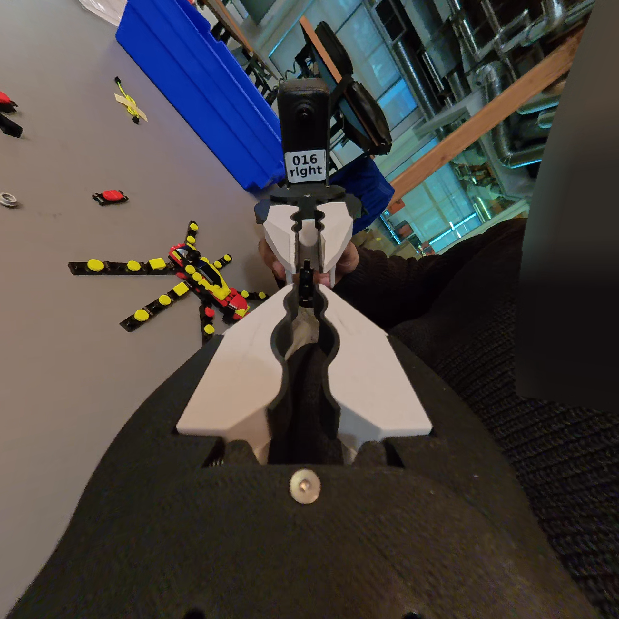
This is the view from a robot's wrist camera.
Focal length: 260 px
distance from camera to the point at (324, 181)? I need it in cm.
approx. 27.1 cm
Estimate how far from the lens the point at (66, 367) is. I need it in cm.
approx. 13.3 cm
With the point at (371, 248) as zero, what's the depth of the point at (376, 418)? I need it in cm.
approx. -453.8 cm
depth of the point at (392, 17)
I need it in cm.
approx. 437.9 cm
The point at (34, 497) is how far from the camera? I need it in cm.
approx. 10.4 cm
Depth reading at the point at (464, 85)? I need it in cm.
approx. 386.2 cm
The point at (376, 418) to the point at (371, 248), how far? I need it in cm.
approx. 479.6 cm
